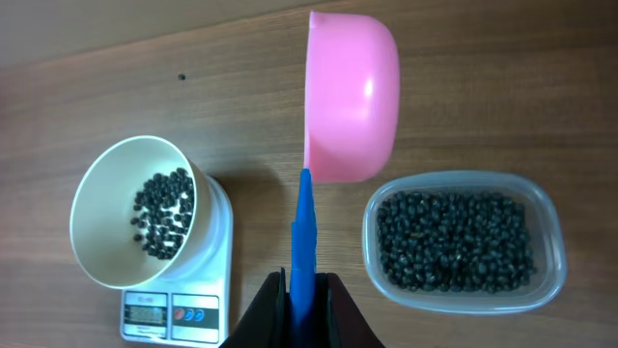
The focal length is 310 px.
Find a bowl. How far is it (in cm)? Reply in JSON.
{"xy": [531, 296], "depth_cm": 25.2}
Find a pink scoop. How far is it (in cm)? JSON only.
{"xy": [352, 59], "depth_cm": 10.7}
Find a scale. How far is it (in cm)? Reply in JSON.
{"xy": [175, 308], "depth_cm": 38.7}
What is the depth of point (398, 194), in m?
0.30
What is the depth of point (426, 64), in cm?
39.8
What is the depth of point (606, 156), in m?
0.32
